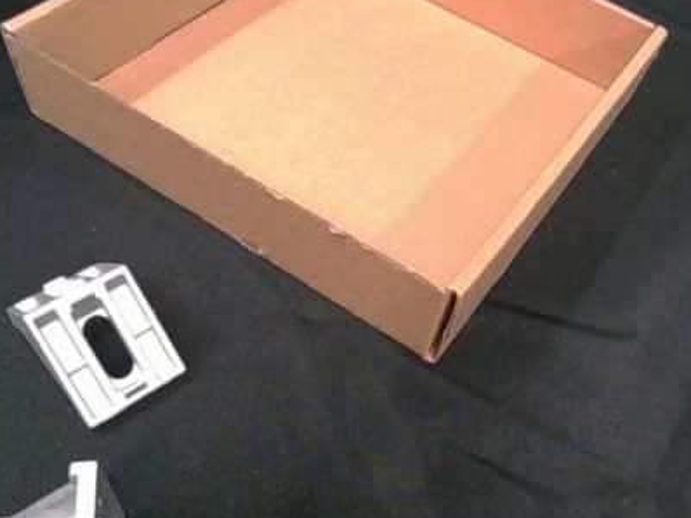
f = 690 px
Q1. Which one is less deep in the scene, the point at (466, 72) or the point at (655, 312)?
A1. The point at (655, 312).

Q2. Which one is less deep in the scene, the point at (204, 26) or the point at (358, 477)?
A2. The point at (358, 477).

Q3. Which one is less deep in the scene, the point at (658, 470) or the point at (613, 115)?
A3. The point at (658, 470).

Q4. Which one is less deep in the scene, the point at (683, 322) or the box at (341, 91)?
A4. The point at (683, 322).

Q5. How much distance lies between the point at (204, 26) and the box at (341, 91), point to point (m)?
A5. 0.077 m.

Q6. What's the straight distance from the point at (466, 72) over to the point at (655, 312) (m)?
A6. 0.152 m.

Q7. How far is the point at (658, 470) located from the point at (358, 477) (m)?
A7. 0.104 m.

